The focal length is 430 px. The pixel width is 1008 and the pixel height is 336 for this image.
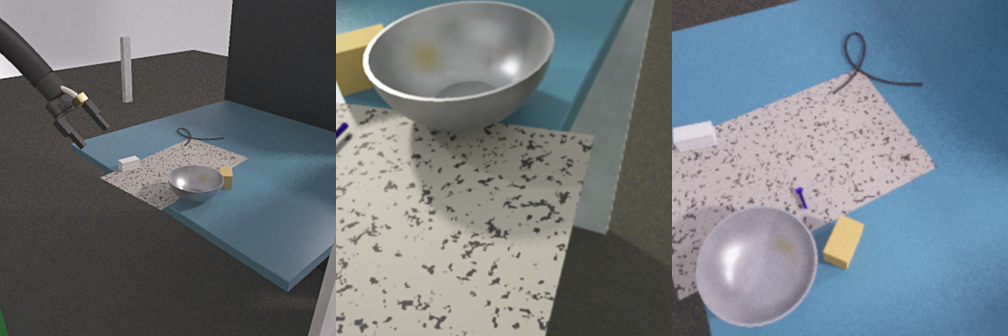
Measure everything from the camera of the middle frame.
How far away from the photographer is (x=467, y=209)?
1.003 feet

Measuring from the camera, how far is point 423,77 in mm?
411

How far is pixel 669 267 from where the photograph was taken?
1.028m

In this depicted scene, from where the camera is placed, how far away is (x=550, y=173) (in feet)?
1.073

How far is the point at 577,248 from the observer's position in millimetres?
1081

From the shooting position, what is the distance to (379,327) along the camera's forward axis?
24.3 cm

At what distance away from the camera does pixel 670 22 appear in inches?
73.35

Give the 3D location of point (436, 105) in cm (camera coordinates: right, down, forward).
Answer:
(-4.8, -4.4, 30.6)

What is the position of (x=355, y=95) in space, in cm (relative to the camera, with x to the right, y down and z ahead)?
(-14.6, -7.0, 42.2)

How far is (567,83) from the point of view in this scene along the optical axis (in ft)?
1.351

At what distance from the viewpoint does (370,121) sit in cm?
38.8
